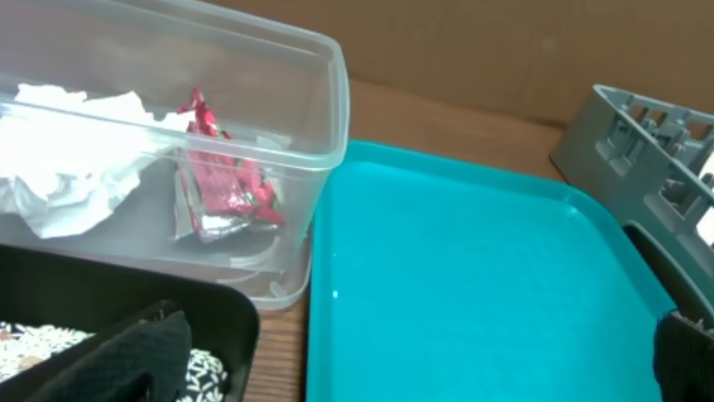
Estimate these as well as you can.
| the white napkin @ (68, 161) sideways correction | left: 17.6 cm |
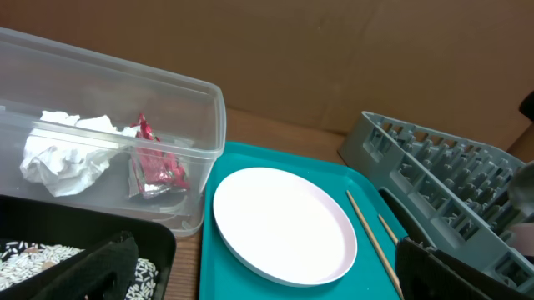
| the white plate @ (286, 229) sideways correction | right: 2.3 cm |
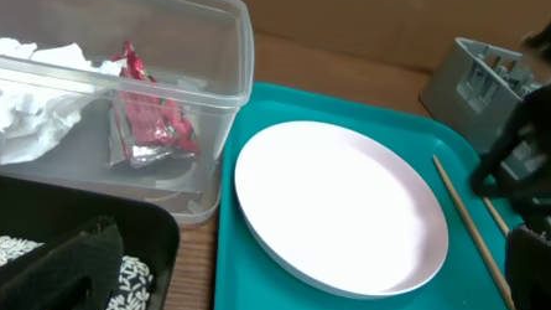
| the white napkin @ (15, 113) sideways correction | left: 18.4 cm |
